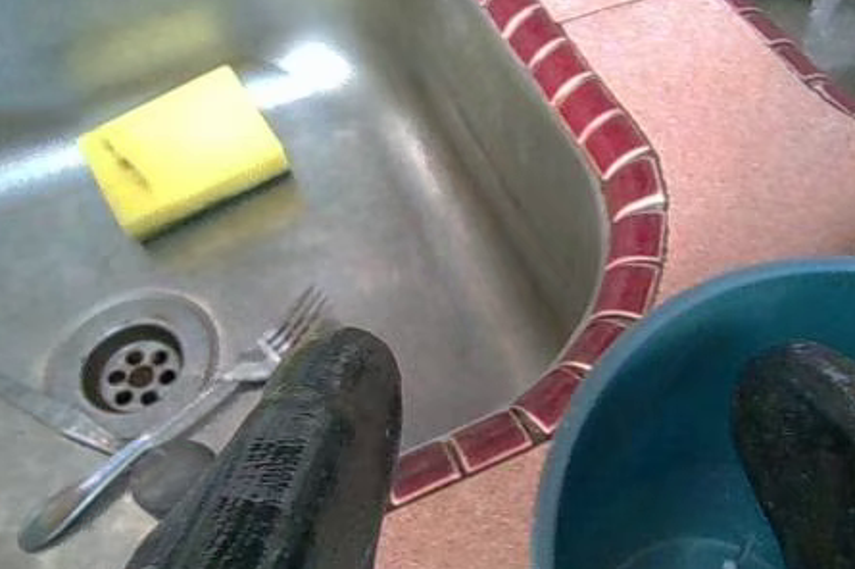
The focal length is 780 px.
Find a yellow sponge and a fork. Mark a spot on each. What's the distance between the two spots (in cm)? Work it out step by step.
Yellow sponge: at (195, 145), depth ≈ 42.5 cm
Fork: at (254, 364), depth ≈ 39.2 cm
Gap in the image plane ≈ 12.6 cm
Depth gap = 42.5 - 39.2 = 3.3 cm
Total distance = sqrt(gap in the image plane^2 + depth gap^2) = sqrt(12.6^2 + 3.3^2) = 13.0 cm
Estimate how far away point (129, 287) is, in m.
0.41
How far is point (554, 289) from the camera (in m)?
0.35
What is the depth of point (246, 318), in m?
0.41
